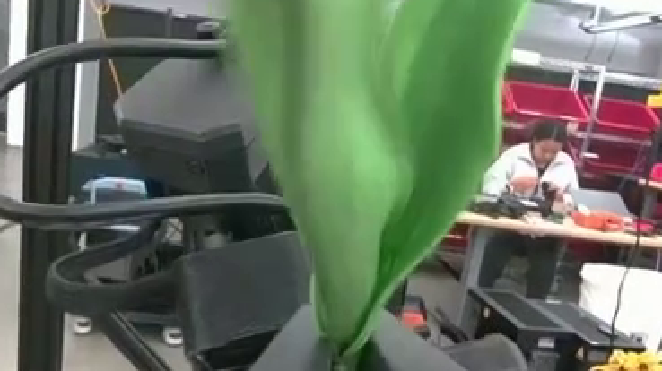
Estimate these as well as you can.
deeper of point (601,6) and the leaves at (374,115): point (601,6)
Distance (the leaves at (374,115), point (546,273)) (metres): 3.5
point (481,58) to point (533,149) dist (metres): 3.9
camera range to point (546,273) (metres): 3.3
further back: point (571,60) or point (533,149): point (571,60)
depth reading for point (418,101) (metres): 0.1
